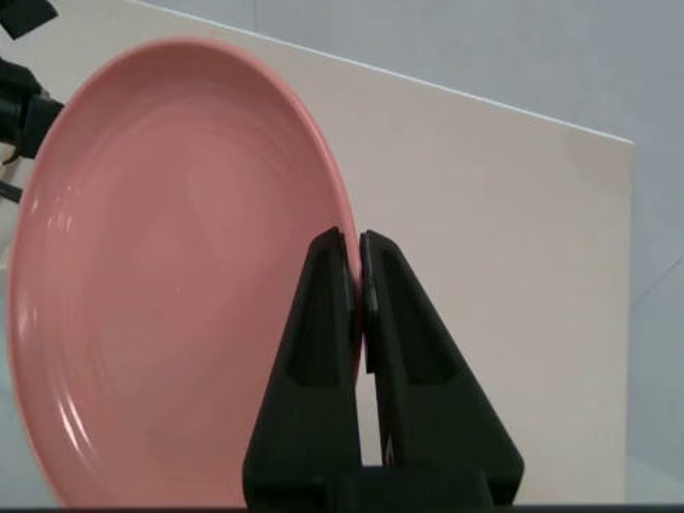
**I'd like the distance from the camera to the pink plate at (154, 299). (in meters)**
0.171

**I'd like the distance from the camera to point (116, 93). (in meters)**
0.164

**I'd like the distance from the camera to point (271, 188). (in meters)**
0.150

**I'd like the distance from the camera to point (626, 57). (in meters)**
0.626

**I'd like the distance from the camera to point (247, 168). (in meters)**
0.155

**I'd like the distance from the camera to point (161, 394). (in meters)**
0.168

